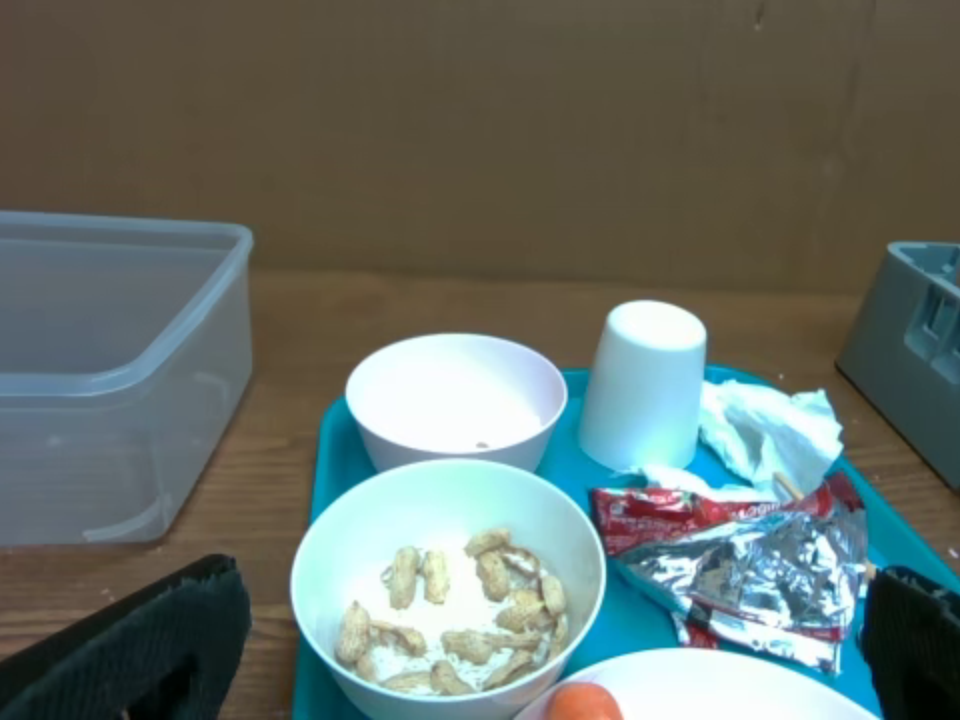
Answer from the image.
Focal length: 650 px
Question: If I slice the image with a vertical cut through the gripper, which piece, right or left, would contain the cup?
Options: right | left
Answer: right

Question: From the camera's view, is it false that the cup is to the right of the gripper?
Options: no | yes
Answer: no

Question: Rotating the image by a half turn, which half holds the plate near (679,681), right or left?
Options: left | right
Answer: left

